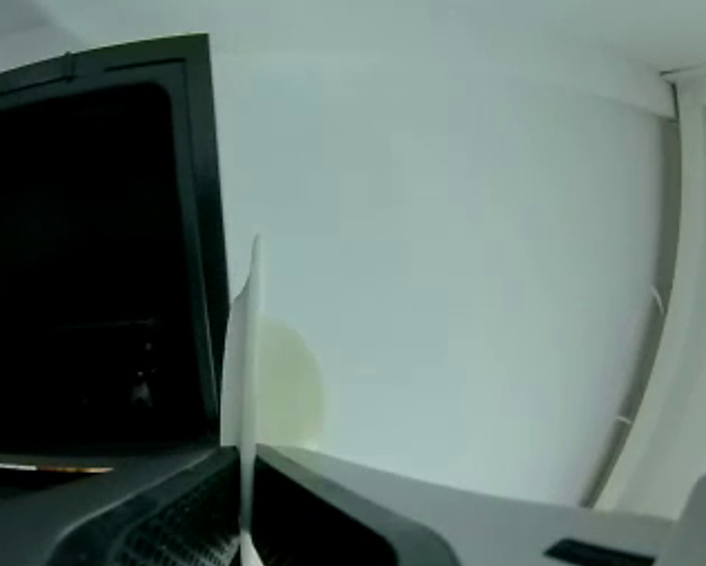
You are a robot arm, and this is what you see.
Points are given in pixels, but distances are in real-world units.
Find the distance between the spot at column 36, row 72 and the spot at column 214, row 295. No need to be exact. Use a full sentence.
Between the spot at column 36, row 72 and the spot at column 214, row 295, the distance is 0.24 m.
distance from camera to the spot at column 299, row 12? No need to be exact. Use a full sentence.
Seen from the camera, the spot at column 299, row 12 lies at a depth of 0.57 m.
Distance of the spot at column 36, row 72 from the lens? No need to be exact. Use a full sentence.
The spot at column 36, row 72 has a depth from the camera of 0.15 m.
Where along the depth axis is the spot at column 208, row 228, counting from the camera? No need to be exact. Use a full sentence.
The spot at column 208, row 228 has a depth from the camera of 0.24 m.
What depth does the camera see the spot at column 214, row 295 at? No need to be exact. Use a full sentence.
The distance from the camera to the spot at column 214, row 295 is 0.25 m.
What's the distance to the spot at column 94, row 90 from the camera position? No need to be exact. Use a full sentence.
Looking through the camera, the spot at column 94, row 90 is about 0.18 m away.
